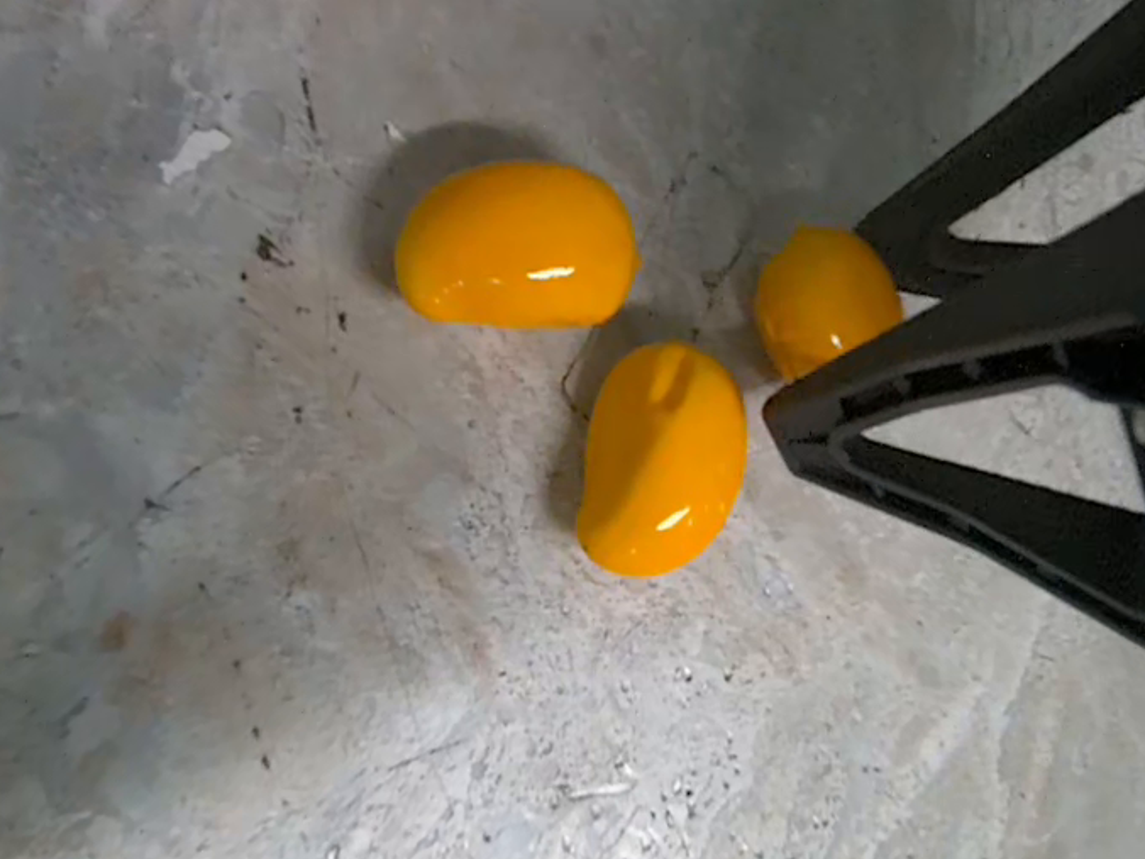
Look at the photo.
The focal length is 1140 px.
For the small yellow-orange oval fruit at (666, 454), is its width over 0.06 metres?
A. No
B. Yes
A. No
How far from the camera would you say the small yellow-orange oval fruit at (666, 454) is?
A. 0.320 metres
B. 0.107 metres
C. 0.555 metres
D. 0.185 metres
D. 0.185 metres
